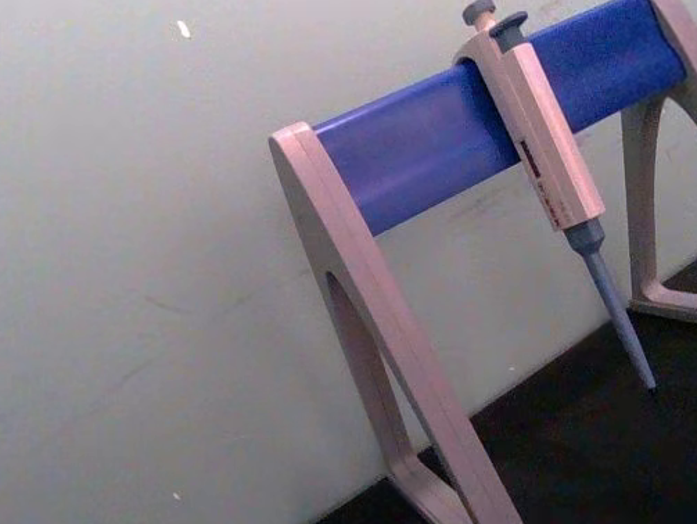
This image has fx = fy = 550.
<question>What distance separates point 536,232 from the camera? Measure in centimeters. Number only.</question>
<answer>44.0</answer>
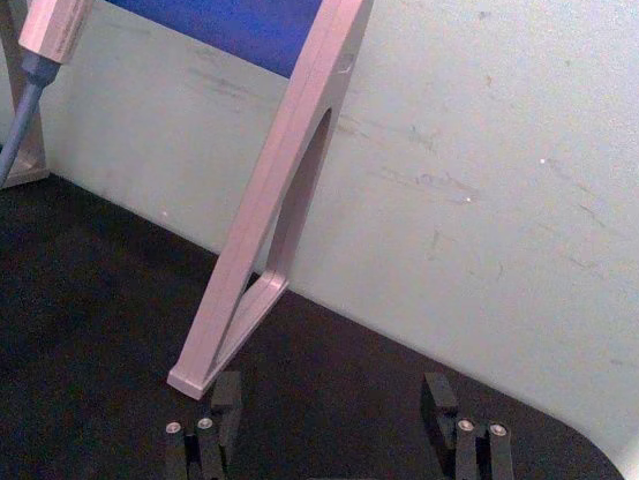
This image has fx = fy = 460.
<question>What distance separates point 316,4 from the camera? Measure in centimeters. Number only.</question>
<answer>25.0</answer>
